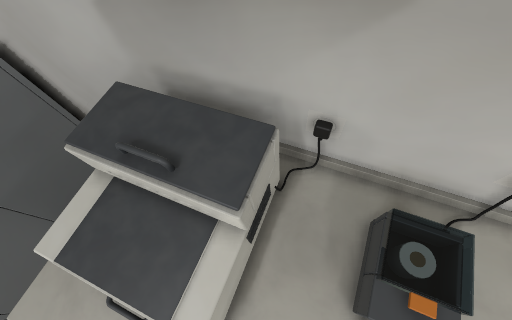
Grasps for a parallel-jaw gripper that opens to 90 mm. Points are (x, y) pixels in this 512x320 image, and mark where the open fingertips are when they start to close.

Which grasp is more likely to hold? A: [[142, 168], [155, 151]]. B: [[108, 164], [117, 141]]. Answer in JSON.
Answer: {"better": "A", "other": "misses"}

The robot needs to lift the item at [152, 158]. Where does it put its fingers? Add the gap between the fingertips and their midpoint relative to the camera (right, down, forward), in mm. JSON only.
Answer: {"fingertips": [[140, 166], [151, 150]], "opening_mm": 33, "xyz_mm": [-187, -3, 401]}

